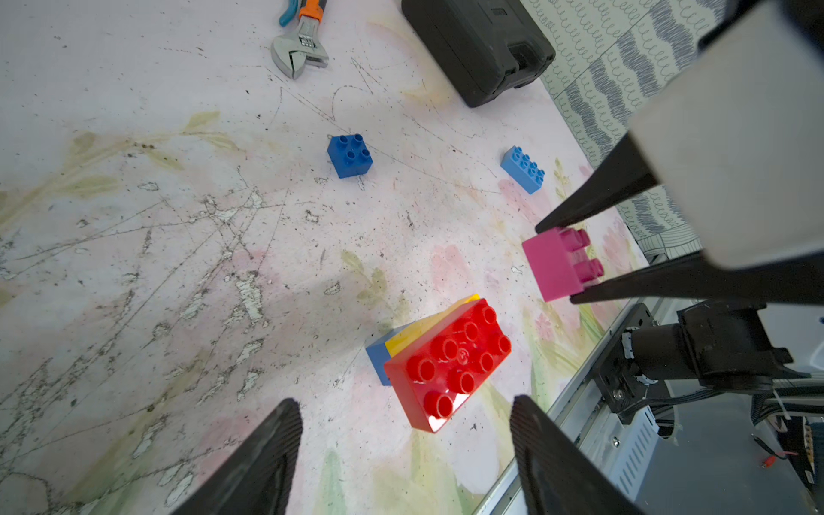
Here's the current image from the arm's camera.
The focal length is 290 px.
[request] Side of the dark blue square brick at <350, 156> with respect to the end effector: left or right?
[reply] left
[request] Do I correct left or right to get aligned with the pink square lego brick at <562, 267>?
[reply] right
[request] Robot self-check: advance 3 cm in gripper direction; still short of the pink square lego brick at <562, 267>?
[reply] yep
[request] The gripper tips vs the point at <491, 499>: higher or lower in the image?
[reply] higher
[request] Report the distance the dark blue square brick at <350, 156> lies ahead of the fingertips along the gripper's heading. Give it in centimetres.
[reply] 21.8 cm
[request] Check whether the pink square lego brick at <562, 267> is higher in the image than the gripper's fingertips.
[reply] yep
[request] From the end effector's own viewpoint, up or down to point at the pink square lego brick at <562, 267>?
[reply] up
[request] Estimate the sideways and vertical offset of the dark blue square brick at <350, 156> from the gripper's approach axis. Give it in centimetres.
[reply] 5.2 cm left, 3.9 cm up
